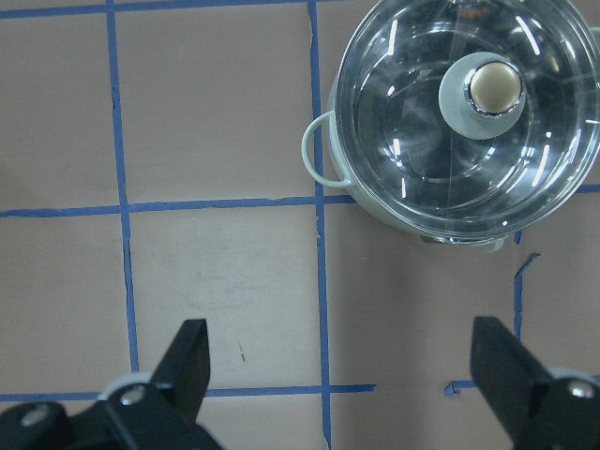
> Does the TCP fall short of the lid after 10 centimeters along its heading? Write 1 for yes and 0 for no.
1
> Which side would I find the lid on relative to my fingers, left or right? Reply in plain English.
To center on the lid, the arm must translate right.
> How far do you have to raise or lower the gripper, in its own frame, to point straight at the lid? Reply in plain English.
For the arm to point straight at the lid, its up/down shift in the gripper's own frame is 9.3 centimeters up.
